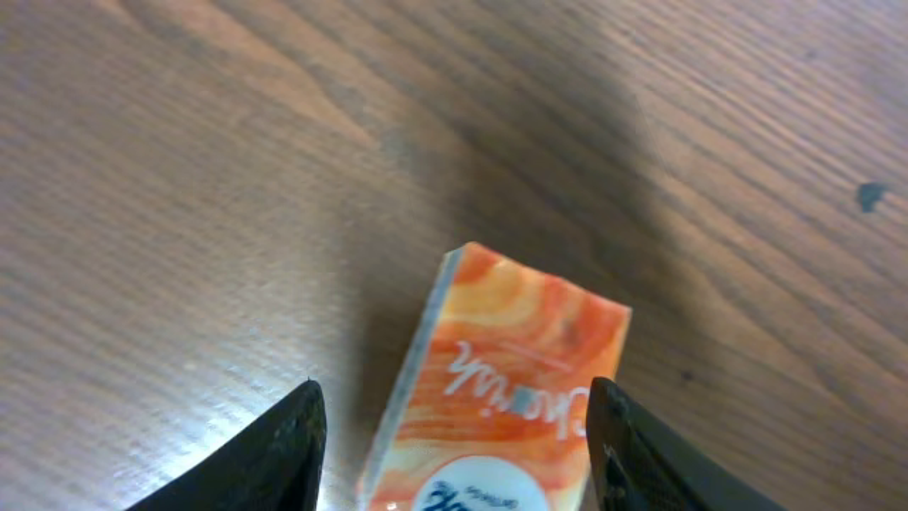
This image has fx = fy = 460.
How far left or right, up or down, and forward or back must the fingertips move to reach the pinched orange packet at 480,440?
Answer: 0.7 centimeters to the right, 1.6 centimeters down and 1.0 centimeters forward to reach the pinched orange packet at 480,440.
